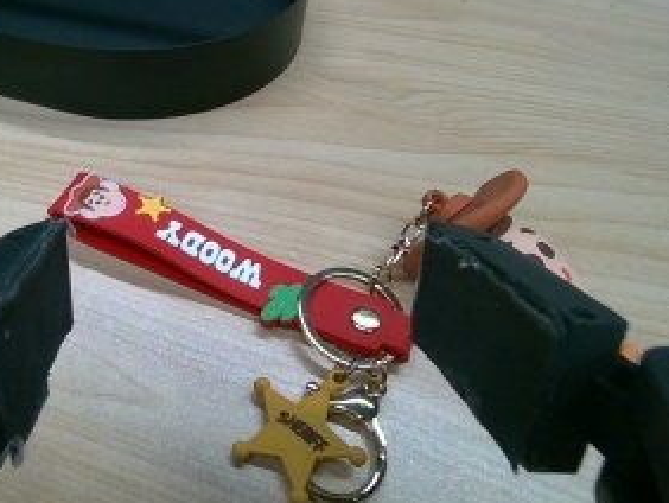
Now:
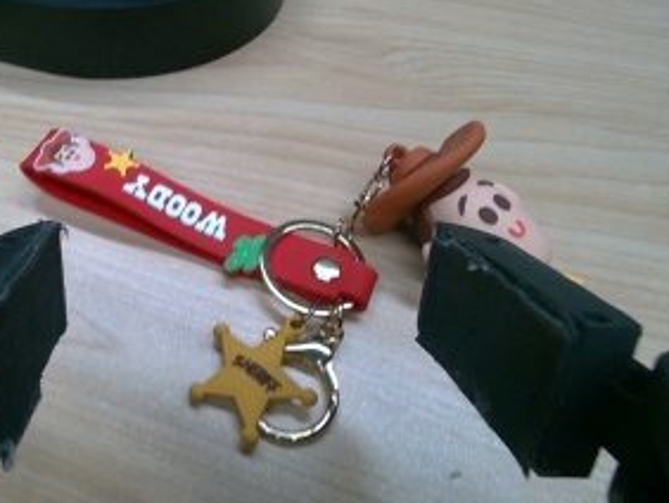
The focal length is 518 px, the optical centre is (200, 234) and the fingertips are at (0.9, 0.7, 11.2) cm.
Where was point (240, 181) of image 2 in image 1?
[269, 226]
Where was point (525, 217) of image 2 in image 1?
[566, 264]
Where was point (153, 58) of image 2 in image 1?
[176, 99]
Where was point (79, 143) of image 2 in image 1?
[109, 188]
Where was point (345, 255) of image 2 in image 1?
[383, 304]
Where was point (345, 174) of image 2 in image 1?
[374, 219]
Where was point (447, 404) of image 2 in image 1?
[495, 462]
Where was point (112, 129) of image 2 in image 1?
[137, 170]
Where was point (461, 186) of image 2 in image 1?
[504, 233]
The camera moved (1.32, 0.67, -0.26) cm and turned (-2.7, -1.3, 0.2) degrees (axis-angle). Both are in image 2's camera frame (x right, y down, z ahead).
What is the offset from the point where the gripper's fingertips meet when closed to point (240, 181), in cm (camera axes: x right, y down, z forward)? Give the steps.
In image 1: (269, 226)
Lens distortion: small
Corrected for the turn = (269, 226) rotated by (2.7, 1.3, -0.2) degrees = (281, 201)
Disparity in x = 281 − 240 = 41 px
Pixels from centre = 281 − 200 = 81 px
Depth = (focal length × move right − pixels from centre × move ahead) / disparity = (518 × 1.32 − 81 × (-0.26)) / 41 = (683.76 − (-21.06)) / 41 = 704.82 / 41 = 17.2 cm
Right of the camera = (x − centre x) × depth / focal length = (240 − 200) × 17.2 / 518 = 1.3 cm
Down from the camera = (y − centre y) × depth / focal length = (181 − 234) × 17.2 / 518 = -1.8 cm
Offset = (right, down, depth) − fingertips = (1.3, -1.8, 17.2) − (0.9, 0.7, 11.2) = (0.4, -2.5, 6.0) cm
Between the fingers? no
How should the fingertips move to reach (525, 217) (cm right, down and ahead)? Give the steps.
In image 1: (566, 264)
Lens distortion: small
Corrected for the turn = (566, 264) rotated by (2.7, 1.3, -0.2) degrees = (583, 239)
Disparity in x = 583 − 525 = 58 px
Pixels from centre = 583 − 200 = 383 px
Depth = (focal length × move right − pixels from centre × move ahead) / disparity = (518 × 1.32 − 383 × (-0.26)) / 58 = (683.76 − (-99.58)) / 58 = 783.34 / 58 = 13.5 cm
Right of the camera = (x − centre x) × depth / focal length = (525 − 200) × 13.5 / 518 = 8.5 cm
Down from the camera = (y − centre y) × depth / focal length = (217 − 234) × 13.5 / 518 = -0.4 cm
Offset = (right, down, depth) − fingertips = (8.5, -0.4, 13.5) − (0.9, 0.7, 11.2) = (7.6, -1.1, 2.3) cm
Between the fingers? no
